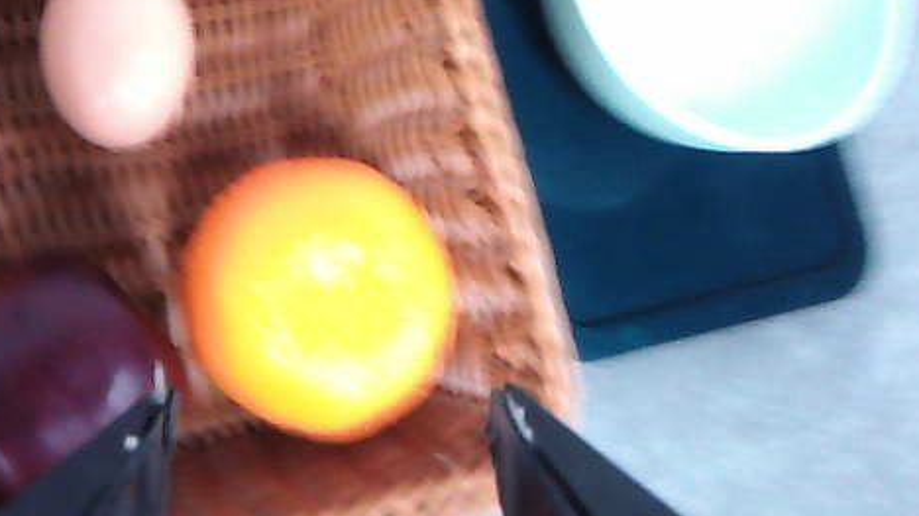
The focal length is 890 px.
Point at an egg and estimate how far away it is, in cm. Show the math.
Location: (114, 30)
Endpoints: (40, 49), (193, 49)
Apparent size = 193 - 40 = 153 px
Actual size ≈ 4.3 cm
Distance from the camera = focal length * actual size / apparent size = 890 * 4.3 / 153 = 25.0 cm
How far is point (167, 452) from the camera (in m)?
0.118
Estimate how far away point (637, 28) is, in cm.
35.8
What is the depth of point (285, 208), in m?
0.241
